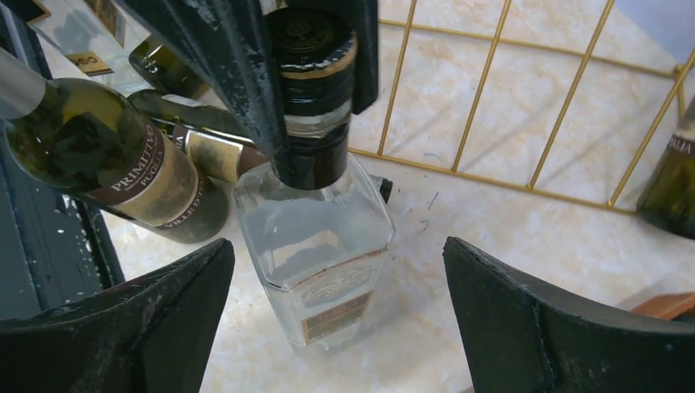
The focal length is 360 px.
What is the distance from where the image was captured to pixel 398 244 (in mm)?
380

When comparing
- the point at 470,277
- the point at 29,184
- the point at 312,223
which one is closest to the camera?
the point at 470,277

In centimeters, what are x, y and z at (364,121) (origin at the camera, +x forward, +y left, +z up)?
(42.9, -2.0, 9.4)

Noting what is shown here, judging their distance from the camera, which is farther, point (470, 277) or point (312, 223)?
point (312, 223)

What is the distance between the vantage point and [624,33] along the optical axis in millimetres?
461

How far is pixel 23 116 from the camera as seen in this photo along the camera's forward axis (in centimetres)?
18.3

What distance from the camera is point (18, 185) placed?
1.345 feet

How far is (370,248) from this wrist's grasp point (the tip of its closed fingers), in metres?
0.015

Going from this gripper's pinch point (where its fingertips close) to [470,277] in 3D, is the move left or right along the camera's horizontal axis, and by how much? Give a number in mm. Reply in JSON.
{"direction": "right", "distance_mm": 46}

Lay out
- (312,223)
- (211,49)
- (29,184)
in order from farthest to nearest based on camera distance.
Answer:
1. (29,184)
2. (312,223)
3. (211,49)

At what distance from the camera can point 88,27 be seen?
14.27 inches

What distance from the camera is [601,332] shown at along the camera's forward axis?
61 mm

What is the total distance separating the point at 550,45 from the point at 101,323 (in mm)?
547

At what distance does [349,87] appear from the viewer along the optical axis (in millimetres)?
100

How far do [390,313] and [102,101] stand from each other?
0.298 m

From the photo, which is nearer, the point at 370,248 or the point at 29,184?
the point at 370,248

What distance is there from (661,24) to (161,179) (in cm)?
61.2

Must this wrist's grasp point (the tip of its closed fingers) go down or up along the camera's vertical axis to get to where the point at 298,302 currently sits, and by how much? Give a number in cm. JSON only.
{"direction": "down", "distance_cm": 2.9}

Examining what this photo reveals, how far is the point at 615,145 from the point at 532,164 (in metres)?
0.103

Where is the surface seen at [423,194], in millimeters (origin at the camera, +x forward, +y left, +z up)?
(397, -84, 5)

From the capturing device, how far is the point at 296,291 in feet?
0.517

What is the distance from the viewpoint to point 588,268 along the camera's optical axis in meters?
0.367

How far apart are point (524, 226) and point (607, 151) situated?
5.60 inches

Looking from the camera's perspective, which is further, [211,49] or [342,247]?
[342,247]

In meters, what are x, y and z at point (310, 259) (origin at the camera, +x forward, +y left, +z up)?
(0.149, 0.016, -0.025)

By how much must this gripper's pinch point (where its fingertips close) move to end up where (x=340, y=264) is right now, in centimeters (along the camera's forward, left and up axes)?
(0.5, -0.1, -0.8)

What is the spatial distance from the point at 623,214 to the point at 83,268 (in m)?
0.591
